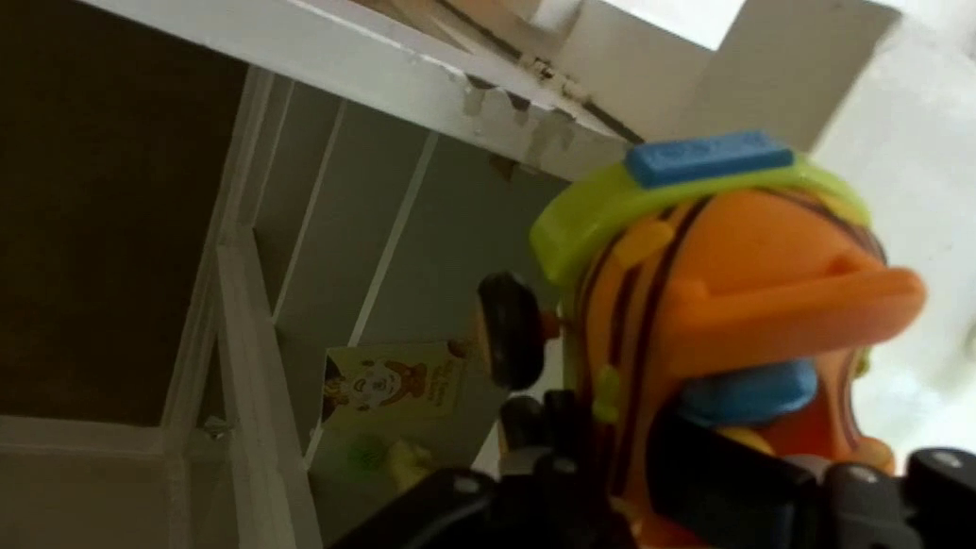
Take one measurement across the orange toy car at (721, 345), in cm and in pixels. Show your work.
Real size ≈ 6.3 cm
Edges: (590, 418), (884, 257)
Size in the image = √((884 - 590)² + (418 - 257)²) = 335 px
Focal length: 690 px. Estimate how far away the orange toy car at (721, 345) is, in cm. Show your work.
Depth = focal length × real size / size in the image = 690 × 6.3 / 335 = 13.0 cm
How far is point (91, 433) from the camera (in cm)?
139.0
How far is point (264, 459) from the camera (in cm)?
76.2
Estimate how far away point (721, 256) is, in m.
0.12
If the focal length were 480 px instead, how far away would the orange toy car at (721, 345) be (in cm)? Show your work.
Depth = focal length × real size / size in the image = 480 × 6.3 / 335 = 9.0 cm
